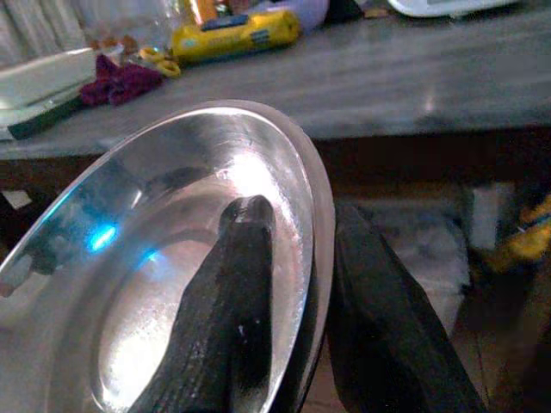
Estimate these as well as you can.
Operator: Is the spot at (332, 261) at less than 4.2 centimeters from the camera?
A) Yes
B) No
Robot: B)
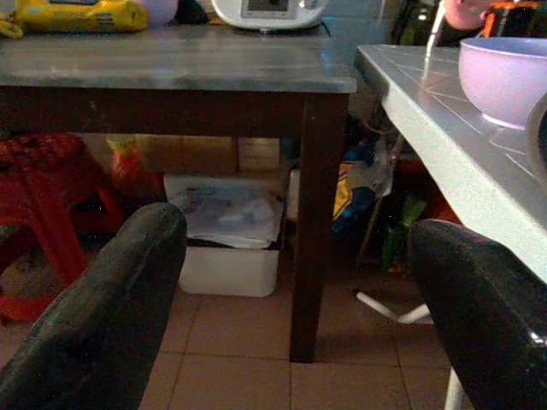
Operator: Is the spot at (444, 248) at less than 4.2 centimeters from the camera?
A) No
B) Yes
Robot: A)
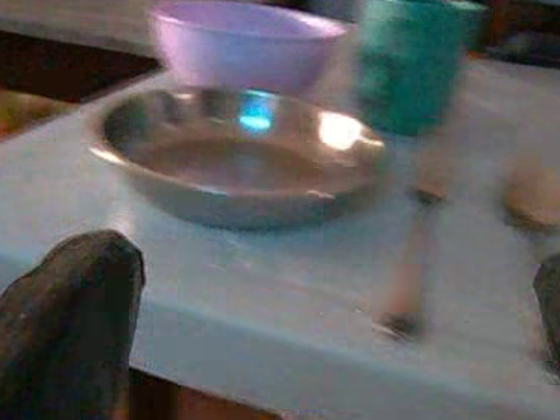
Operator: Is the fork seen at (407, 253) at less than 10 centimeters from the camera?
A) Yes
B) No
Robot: B)
